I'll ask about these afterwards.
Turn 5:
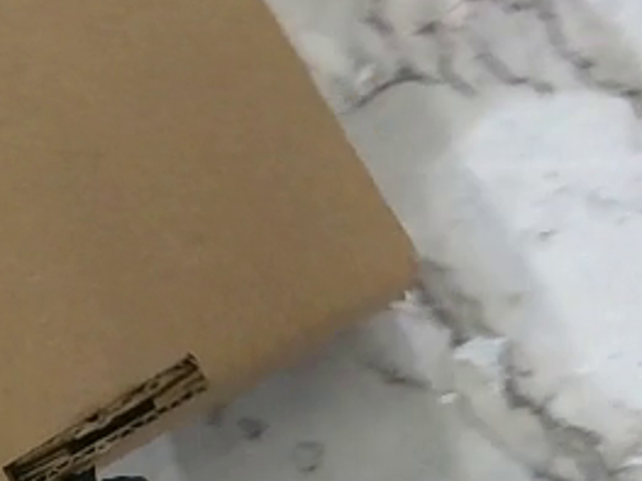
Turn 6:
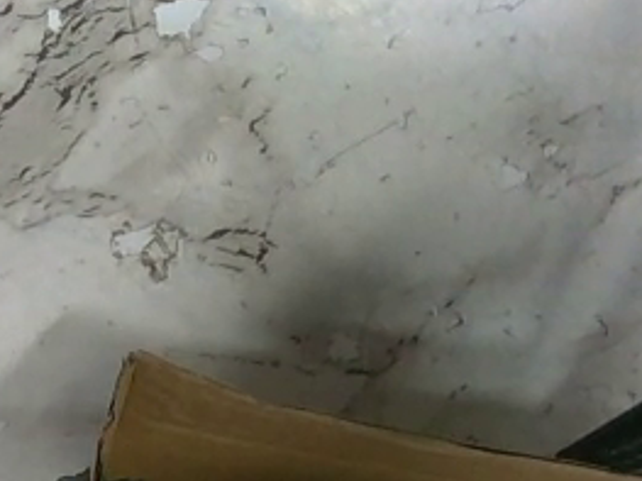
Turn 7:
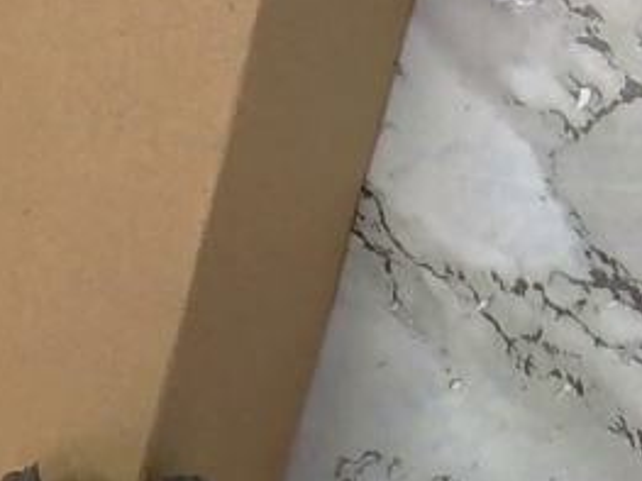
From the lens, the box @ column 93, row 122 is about 15 centimeters away.
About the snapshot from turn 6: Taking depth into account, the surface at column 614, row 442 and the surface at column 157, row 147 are 9 centimeters apart.
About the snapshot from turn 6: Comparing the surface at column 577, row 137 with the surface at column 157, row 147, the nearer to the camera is the surface at column 157, row 147.
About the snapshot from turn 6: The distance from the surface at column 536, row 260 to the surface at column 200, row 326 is 7 centimeters.
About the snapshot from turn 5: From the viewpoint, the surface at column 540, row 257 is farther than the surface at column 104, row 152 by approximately 5 centimeters.
